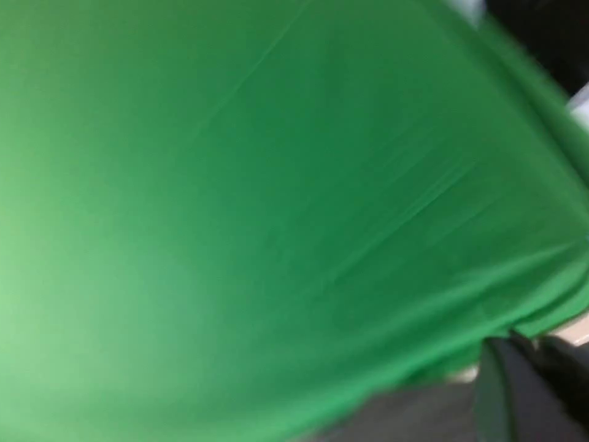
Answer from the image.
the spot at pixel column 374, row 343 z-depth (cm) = 70.4
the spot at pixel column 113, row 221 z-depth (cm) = 74.0
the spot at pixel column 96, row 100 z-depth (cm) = 69.2
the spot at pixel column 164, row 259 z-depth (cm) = 74.1
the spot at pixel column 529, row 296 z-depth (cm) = 62.7
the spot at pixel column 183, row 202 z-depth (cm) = 70.9
